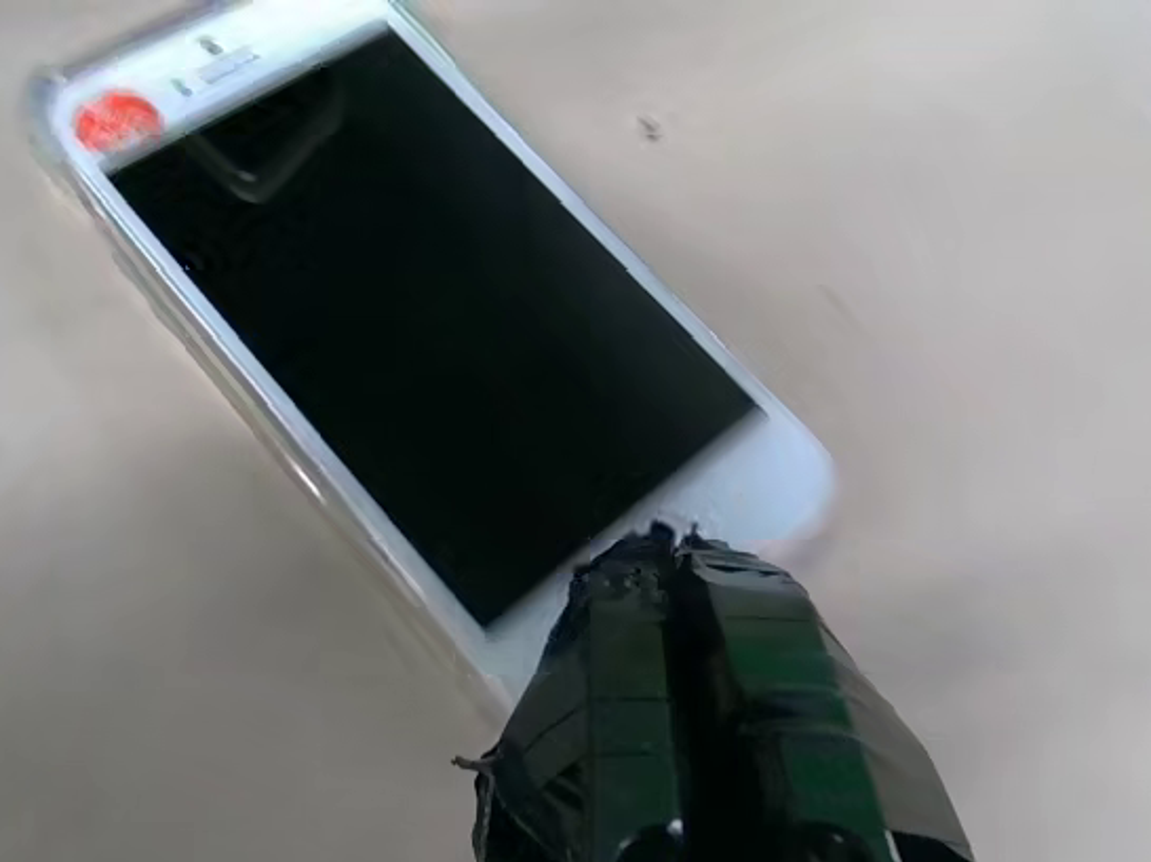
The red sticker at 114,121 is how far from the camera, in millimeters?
125 millimeters.
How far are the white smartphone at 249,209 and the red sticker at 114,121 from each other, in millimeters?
26 millimeters.
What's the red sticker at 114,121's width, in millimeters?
12 millimeters.
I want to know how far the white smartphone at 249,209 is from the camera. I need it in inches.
4.8 inches.
